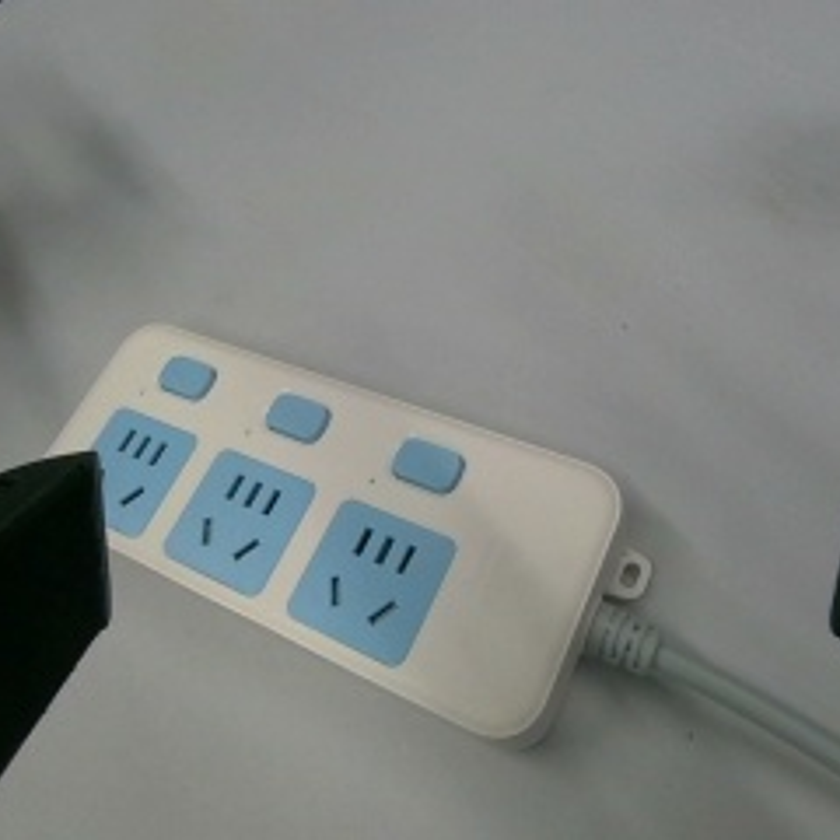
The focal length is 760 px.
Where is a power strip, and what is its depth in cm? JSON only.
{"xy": [383, 530], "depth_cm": 19.5}
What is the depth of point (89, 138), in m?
0.36
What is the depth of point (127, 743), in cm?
21.7
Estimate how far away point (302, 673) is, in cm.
21.4
